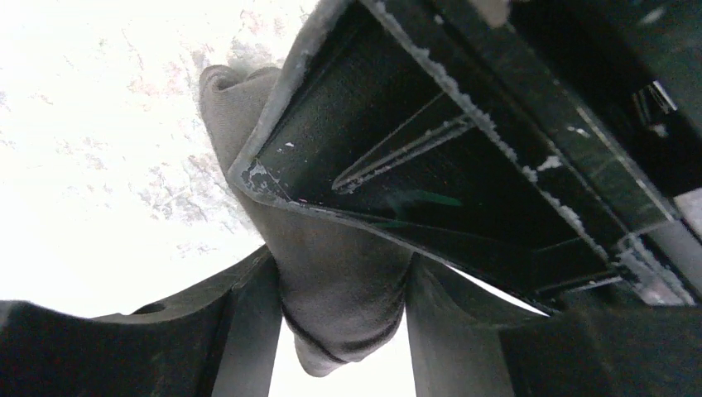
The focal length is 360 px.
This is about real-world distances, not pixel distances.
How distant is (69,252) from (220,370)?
0.347 ft

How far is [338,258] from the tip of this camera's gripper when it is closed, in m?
0.04

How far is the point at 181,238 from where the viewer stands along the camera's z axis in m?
0.14

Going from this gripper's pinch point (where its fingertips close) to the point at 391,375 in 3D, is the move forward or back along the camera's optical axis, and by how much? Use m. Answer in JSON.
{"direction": "forward", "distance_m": 0.065}

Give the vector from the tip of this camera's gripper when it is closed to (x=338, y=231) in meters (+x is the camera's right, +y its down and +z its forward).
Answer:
(0.000, -0.009, -0.047)

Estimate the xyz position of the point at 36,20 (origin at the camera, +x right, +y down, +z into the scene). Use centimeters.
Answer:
(-9.0, -5.0, 10.0)

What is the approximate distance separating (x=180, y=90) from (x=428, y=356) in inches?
4.25

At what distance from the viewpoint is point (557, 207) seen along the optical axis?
0.156ft

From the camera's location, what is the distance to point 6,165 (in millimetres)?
117

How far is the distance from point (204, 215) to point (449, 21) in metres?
0.12

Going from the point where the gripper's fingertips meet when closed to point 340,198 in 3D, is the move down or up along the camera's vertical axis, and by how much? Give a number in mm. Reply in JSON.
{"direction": "up", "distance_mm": 18}

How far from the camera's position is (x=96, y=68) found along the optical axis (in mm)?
109

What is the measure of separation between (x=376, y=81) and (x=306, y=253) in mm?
62

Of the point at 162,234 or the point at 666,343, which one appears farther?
the point at 162,234

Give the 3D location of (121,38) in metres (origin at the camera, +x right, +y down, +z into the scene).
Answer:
(-0.070, -0.047, 0.106)

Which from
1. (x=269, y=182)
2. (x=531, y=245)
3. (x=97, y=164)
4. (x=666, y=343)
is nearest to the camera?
(x=666, y=343)

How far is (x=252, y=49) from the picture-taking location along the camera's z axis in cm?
11.4

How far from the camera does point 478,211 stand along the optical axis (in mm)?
73

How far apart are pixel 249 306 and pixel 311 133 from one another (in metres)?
0.05

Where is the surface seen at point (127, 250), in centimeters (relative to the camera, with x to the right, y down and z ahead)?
(-9.0, 2.1, 14.0)

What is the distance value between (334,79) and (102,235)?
0.399ft

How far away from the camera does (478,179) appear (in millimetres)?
67

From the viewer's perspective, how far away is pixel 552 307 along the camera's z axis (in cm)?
6.7

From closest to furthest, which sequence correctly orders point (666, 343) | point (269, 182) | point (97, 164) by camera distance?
point (666, 343), point (269, 182), point (97, 164)

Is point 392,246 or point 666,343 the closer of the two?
point 666,343

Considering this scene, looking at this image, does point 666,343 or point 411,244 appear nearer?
point 666,343

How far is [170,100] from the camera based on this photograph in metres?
0.12
